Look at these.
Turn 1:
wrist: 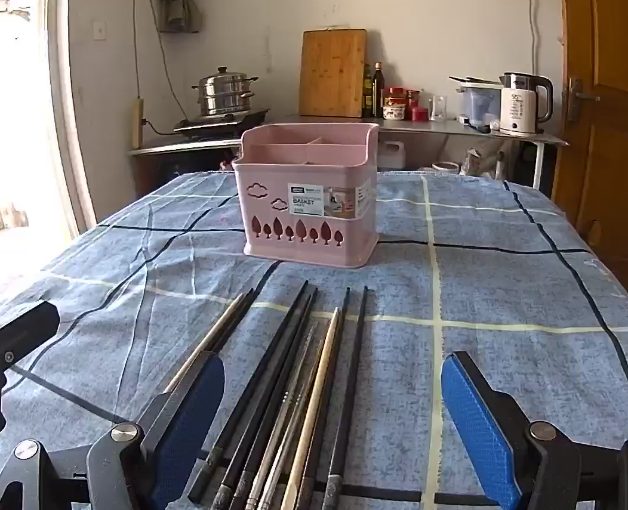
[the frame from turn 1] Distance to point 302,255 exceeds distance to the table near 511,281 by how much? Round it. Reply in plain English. The front-to-back separation from the table near 511,281 back to point 302,255 is 3 in.
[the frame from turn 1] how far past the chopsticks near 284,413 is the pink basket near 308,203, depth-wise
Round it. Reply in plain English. The range offset of the pink basket near 308,203 beyond the chopsticks near 284,413 is 6 in.
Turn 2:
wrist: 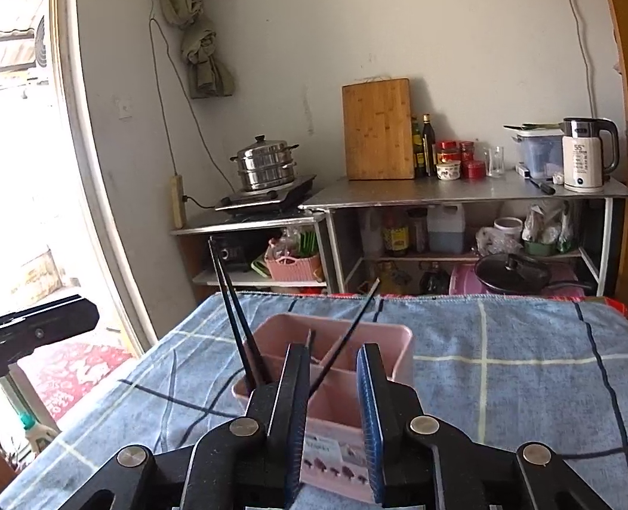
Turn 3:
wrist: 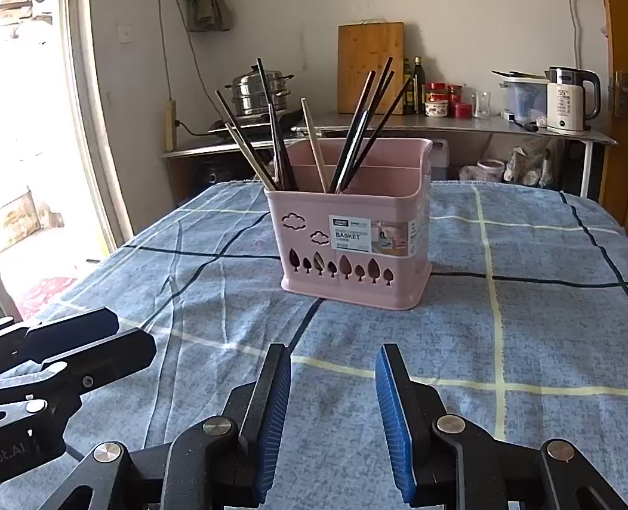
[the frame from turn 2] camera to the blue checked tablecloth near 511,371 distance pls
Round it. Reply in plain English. Judging by eye, the blue checked tablecloth near 511,371 is 15 in from the camera.
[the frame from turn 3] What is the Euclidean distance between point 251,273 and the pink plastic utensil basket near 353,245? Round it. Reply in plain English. Measured point to point, point 251,273 and the pink plastic utensil basket near 353,245 are 6 in apart.
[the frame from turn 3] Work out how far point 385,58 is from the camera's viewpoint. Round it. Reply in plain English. The range from the camera to point 385,58 is 56 in.
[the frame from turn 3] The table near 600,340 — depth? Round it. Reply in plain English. The z-distance from the camera to the table near 600,340 is 9 in.
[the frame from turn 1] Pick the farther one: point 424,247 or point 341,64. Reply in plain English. Between point 424,247 and point 341,64, the greater distance from the camera belongs to point 341,64.
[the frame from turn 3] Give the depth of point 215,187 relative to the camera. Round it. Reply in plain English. The camera sees point 215,187 at a depth of 30 in.
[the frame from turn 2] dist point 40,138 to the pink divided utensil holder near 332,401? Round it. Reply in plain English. Taking depth into account, point 40,138 and the pink divided utensil holder near 332,401 are 142 in apart.
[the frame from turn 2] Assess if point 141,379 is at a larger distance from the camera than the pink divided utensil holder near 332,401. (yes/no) Yes
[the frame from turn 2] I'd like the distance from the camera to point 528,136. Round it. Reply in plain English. The scene depth at point 528,136 is 44 in.
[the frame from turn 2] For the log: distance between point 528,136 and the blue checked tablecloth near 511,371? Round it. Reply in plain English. The actual distance between point 528,136 and the blue checked tablecloth near 511,371 is close to 42 in.
